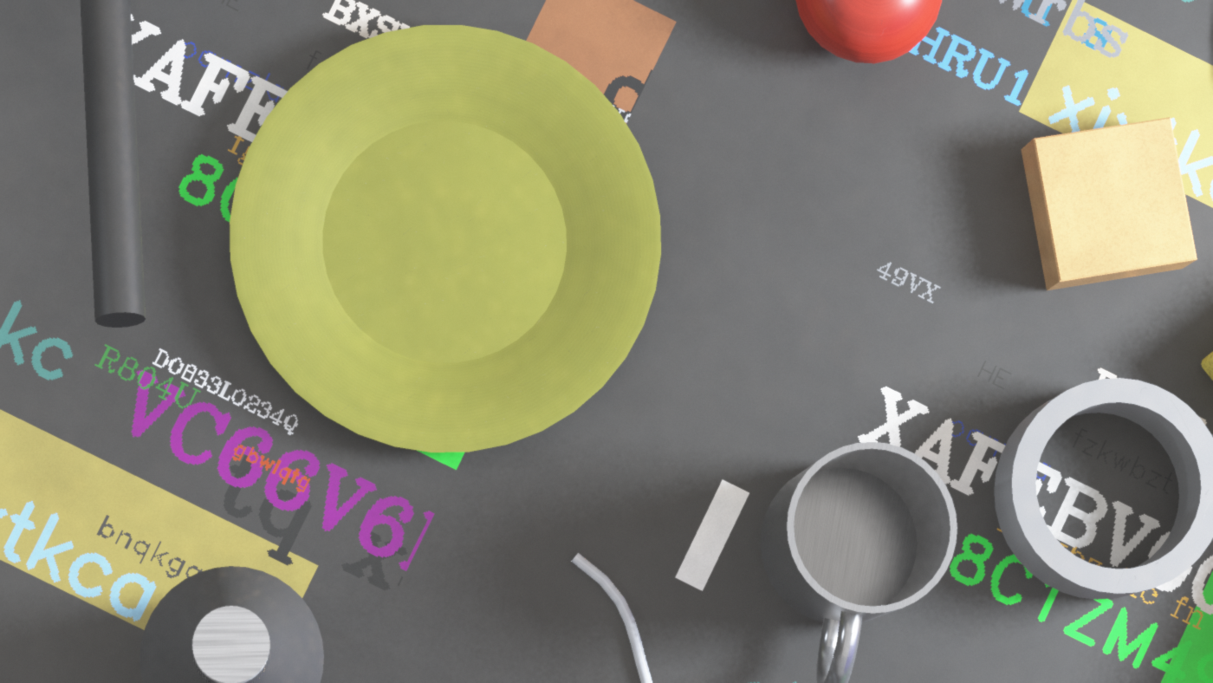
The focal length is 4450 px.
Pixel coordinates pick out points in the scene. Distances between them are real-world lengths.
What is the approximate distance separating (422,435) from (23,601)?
19.6 centimetres

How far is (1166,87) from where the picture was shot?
2092mm

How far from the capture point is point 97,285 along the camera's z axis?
6.305 ft

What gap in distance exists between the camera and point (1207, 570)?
206.7 centimetres

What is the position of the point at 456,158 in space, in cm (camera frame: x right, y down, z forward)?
(-6.9, -8.5, 205.6)

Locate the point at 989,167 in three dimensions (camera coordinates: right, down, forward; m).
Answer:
(0.179, -0.081, 2.080)

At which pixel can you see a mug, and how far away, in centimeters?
(857,543), 205.1 centimeters

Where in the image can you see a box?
[1108, 204]

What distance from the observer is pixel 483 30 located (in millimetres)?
2050

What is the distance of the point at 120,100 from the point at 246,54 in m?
0.126

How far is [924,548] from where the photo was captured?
6.651ft

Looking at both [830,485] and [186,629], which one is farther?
[830,485]

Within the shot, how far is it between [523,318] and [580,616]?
140 millimetres

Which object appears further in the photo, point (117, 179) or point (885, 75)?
point (885, 75)

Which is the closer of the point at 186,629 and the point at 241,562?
the point at 186,629

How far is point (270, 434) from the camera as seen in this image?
203.9cm

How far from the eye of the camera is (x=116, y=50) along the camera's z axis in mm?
1950

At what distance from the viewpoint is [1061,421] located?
2.021 m

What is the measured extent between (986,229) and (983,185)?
0.82 inches
